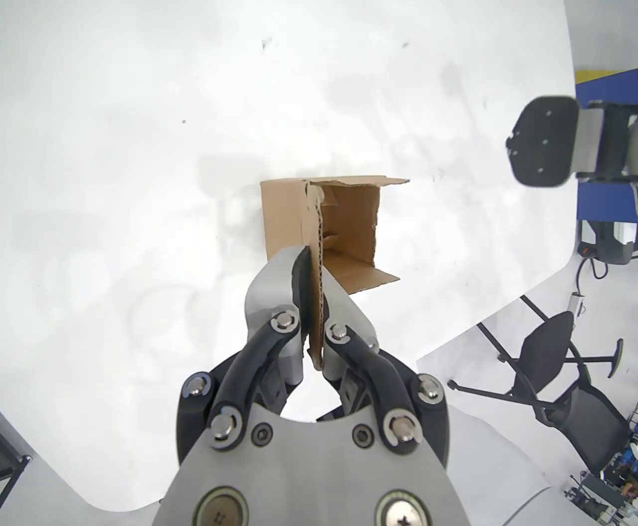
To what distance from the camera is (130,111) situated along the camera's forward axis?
197 millimetres

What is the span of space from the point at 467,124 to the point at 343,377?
0.413 m

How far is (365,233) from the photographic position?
22.5 centimetres

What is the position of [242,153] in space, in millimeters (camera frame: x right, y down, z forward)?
(-69, -117, 239)

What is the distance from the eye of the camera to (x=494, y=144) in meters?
0.358

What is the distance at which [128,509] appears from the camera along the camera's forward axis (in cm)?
26.0

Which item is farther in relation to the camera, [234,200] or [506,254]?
[506,254]

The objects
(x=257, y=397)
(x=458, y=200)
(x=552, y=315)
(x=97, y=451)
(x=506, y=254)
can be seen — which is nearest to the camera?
(x=257, y=397)

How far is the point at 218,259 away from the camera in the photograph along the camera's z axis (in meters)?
0.251

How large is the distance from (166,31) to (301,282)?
0.267 m

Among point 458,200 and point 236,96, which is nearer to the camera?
point 236,96

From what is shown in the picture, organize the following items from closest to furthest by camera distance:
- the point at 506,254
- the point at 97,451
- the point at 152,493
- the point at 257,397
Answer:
the point at 257,397, the point at 97,451, the point at 152,493, the point at 506,254

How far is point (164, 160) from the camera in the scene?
214 millimetres

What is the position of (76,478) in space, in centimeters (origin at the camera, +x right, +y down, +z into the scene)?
(-26.3, 23.5, 23.2)

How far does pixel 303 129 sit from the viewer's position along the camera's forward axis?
256 millimetres

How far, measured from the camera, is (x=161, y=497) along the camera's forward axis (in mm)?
272

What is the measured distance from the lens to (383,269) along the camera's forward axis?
33.2 cm

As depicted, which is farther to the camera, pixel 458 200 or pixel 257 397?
pixel 458 200

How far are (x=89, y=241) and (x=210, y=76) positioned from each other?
18.7 centimetres

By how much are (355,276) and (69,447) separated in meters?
0.348

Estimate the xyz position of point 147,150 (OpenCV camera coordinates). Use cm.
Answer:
(-14.7, -10.8, 20.7)

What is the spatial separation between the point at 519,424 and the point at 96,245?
10.983 feet

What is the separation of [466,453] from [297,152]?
0.479 metres
